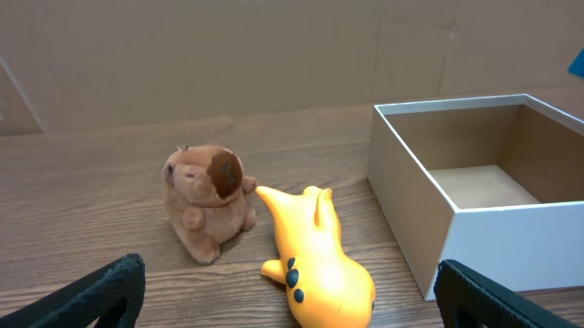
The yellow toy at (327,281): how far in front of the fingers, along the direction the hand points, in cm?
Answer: 7.5 cm.
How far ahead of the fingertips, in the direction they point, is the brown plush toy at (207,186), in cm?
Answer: 15.2 cm.
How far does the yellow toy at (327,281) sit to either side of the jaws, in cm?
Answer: Right: 2.4 cm.
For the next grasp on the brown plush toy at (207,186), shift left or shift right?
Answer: Left.
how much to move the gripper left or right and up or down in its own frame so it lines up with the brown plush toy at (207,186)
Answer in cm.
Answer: Left: 7.4 cm and down: 5.7 cm.
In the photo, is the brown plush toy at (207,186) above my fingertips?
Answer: Yes.
